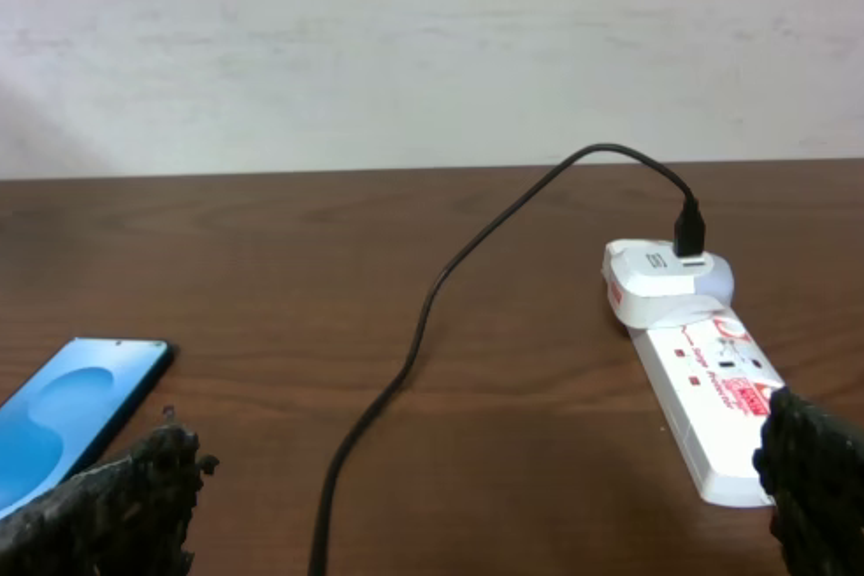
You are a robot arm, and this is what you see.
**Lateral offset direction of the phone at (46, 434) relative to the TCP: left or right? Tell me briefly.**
Left, that's it.

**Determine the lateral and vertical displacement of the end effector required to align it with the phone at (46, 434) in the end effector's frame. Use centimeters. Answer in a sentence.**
To center the phone at (46, 434) on the tool axis, the gripper moves 22 cm to the left and 14 cm down.

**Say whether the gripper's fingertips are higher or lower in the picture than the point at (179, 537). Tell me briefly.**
In the picture, the gripper's fingertips appear higher than the point at (179, 537).

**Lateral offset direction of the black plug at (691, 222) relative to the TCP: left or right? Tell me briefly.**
Right, that's it.

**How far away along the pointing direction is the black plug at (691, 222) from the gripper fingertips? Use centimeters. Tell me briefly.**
Estimated 24 cm.

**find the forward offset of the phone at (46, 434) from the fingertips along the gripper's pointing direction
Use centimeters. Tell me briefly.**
16 cm or so.

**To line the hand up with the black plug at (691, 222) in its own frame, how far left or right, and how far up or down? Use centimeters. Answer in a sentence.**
Shift 13 cm to the right and 5 cm down.

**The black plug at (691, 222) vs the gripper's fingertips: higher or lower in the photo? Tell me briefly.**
The black plug at (691, 222) is higher in the photo.

